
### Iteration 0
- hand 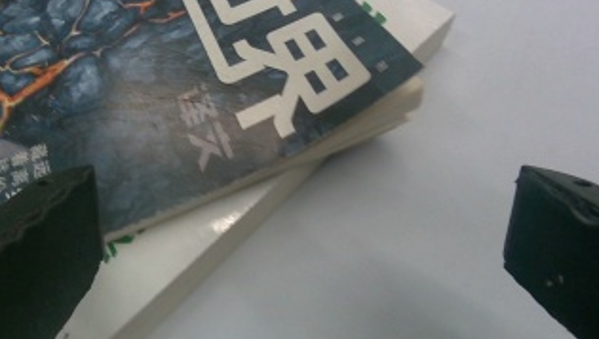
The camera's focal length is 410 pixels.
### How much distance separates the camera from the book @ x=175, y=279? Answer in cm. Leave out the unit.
10.9

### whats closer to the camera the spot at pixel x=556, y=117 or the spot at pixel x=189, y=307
spot at pixel x=189, y=307


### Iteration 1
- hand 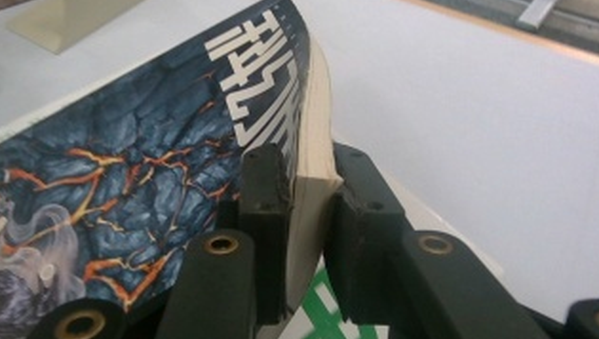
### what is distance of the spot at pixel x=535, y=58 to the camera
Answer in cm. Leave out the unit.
33.1

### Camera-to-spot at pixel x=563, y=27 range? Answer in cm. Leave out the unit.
145.9

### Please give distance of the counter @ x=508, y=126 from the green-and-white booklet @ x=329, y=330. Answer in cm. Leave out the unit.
18.9

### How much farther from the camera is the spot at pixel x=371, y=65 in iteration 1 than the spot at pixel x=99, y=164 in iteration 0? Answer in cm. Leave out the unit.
20.4

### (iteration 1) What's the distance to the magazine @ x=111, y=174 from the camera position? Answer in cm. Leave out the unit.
21.7

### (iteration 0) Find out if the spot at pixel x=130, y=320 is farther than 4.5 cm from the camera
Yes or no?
yes

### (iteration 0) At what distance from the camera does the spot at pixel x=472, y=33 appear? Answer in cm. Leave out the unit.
18.1

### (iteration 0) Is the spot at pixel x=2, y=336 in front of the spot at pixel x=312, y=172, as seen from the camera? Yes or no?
yes

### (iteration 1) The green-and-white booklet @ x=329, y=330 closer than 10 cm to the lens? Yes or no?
no

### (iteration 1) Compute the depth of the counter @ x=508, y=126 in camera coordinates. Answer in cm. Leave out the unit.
28.5

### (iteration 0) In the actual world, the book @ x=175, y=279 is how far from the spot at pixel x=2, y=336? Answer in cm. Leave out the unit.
5.4

